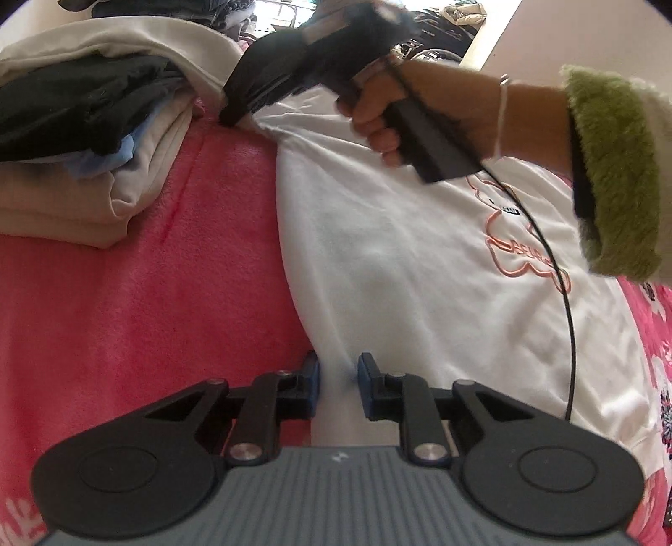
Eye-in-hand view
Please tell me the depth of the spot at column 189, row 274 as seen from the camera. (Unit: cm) 16.3 cm.
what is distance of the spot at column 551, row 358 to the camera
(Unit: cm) It's 21.5 cm away.
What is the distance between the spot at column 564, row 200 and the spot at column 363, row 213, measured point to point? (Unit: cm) I get 41.7 cm.
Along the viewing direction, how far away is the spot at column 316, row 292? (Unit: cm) 17.5 cm or so.
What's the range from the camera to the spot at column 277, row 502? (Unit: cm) It's about 4.7 cm away.
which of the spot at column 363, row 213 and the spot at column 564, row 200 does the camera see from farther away Looks like the spot at column 564, row 200.
